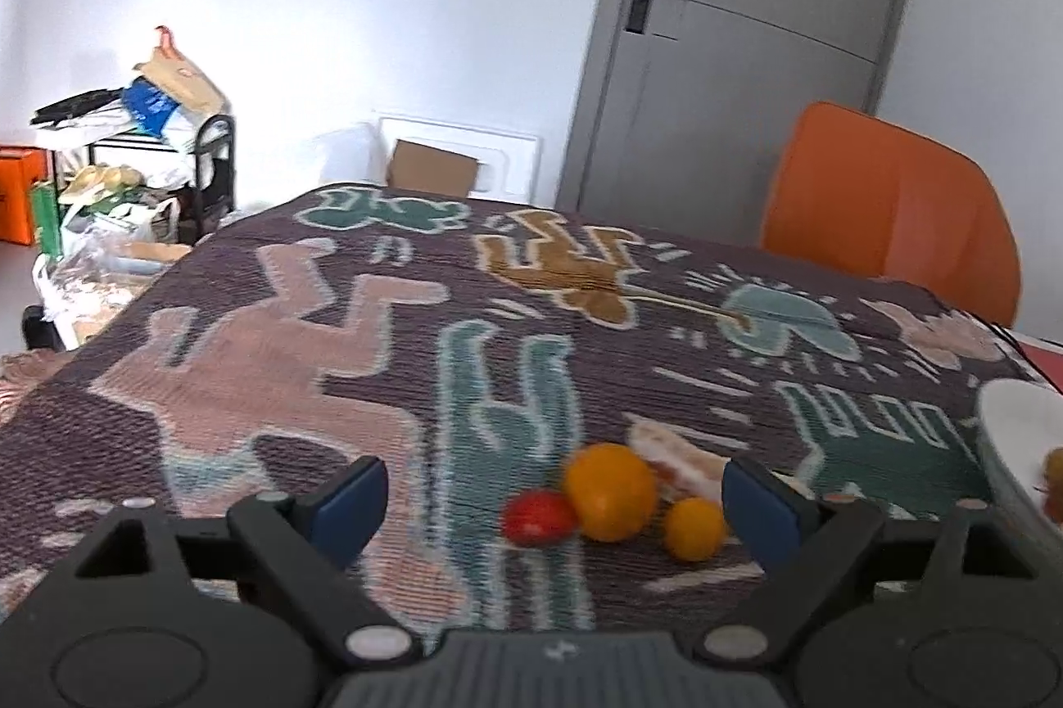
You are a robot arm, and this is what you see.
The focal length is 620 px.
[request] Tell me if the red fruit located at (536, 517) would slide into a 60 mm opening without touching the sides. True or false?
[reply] true
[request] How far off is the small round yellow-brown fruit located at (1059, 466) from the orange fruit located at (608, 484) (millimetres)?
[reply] 304 mm
